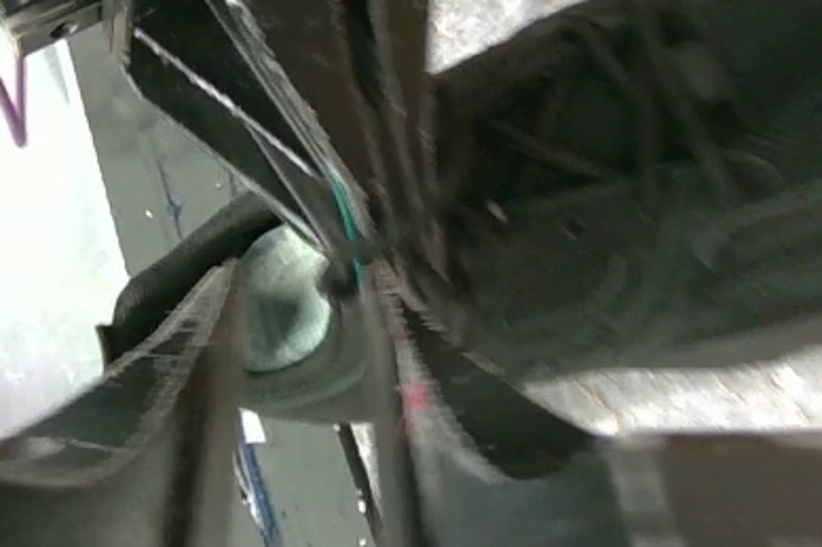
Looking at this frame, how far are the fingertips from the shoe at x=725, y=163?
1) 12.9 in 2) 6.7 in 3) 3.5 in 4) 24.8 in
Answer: 3)
